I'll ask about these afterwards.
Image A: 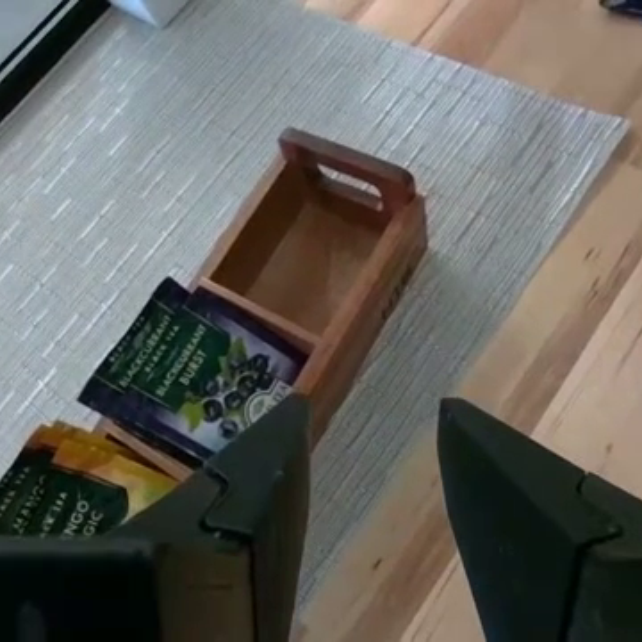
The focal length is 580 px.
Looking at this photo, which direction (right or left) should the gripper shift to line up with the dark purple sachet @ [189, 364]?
Left.
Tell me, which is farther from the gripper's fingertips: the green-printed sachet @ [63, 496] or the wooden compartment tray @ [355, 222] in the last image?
The wooden compartment tray.
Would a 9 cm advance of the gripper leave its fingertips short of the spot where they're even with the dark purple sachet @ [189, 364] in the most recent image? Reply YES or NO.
YES.
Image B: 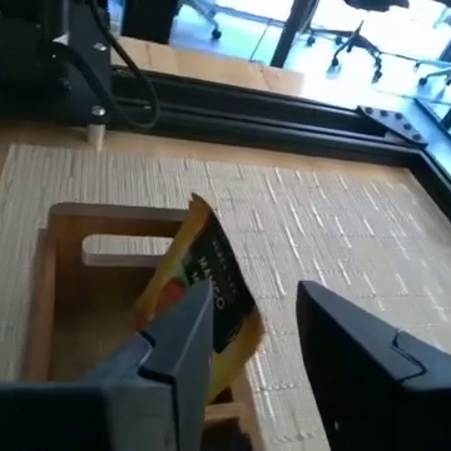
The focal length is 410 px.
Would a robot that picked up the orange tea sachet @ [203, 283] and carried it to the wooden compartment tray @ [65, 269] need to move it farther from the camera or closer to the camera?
Farther.
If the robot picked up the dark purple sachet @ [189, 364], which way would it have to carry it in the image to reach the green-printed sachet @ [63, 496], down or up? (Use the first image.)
Down.
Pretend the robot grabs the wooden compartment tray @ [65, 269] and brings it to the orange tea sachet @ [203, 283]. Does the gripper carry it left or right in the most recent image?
Right.
